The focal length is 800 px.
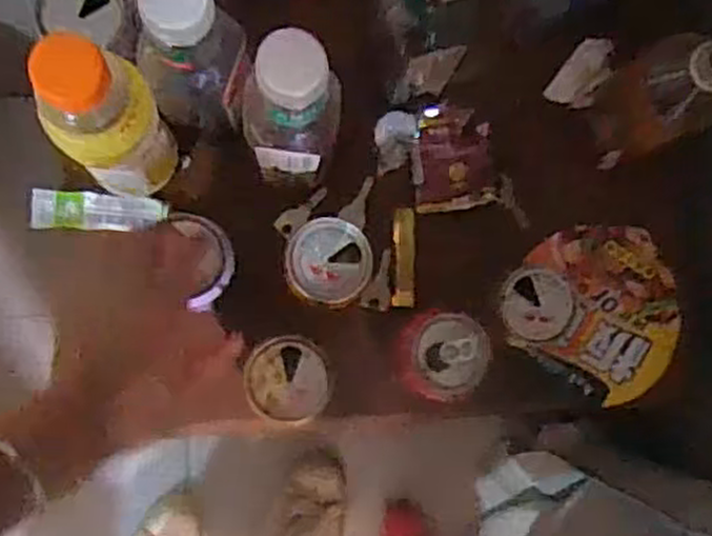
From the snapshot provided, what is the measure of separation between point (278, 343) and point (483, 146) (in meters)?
0.23

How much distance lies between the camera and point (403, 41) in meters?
0.56

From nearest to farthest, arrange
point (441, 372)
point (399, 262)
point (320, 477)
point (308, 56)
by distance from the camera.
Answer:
point (308, 56)
point (441, 372)
point (399, 262)
point (320, 477)

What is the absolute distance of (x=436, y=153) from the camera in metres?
0.65

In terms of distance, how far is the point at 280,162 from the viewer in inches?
21.62

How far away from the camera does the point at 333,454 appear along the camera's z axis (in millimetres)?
1128

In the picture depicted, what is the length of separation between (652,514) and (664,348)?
0.666ft

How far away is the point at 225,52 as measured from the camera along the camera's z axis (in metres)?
0.53

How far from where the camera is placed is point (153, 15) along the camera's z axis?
455 mm

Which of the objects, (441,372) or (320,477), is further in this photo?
(320,477)

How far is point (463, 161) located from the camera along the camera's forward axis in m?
0.65

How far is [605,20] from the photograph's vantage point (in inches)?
25.98

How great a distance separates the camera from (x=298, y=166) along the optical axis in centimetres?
55.5

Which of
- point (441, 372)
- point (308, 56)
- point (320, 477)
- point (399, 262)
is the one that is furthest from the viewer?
point (320, 477)

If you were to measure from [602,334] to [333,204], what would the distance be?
24.9 centimetres

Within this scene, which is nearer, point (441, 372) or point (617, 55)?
point (441, 372)

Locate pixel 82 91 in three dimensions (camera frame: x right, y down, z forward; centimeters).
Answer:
(-15.2, -9.8, 46.6)

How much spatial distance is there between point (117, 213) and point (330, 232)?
18.2 centimetres

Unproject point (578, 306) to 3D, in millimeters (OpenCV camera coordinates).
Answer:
(189, 33, 665)

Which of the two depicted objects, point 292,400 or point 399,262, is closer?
point 292,400

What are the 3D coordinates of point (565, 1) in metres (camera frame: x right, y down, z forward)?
(0.174, -0.219, 0.667)

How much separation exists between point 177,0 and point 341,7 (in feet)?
0.78

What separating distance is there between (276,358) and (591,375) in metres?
0.27
